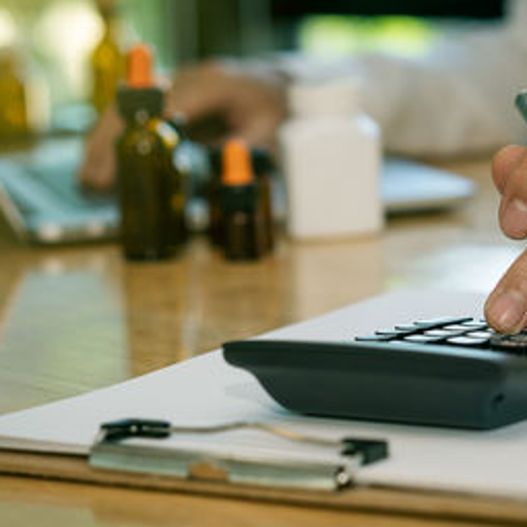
point 292,358 distance from lens: 687mm
direct distance point 292,358–the clipboard at 414,497: 74mm
nearer to lens (the metal clip on clipboard at 230,466 / point 52,244): the metal clip on clipboard at 230,466
